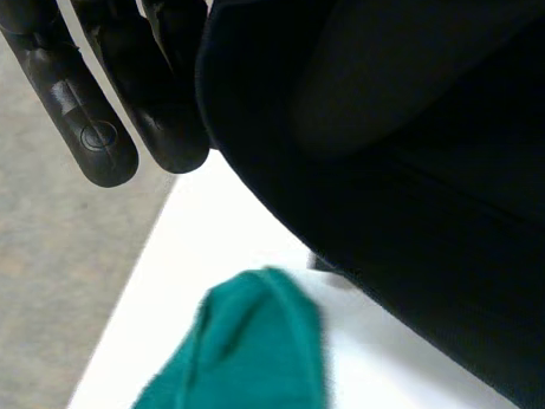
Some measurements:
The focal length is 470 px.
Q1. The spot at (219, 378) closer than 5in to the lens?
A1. Nope

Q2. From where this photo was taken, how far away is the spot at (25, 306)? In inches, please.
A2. Its depth is about 22.8in.

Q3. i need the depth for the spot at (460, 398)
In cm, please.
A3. The depth is 21.2cm.

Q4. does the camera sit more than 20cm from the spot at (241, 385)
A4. Yep

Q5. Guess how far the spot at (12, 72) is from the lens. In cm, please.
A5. Roughly 53.4cm from the viewpoint.

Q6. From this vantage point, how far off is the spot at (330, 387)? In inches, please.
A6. Somewhere near 10.6in.

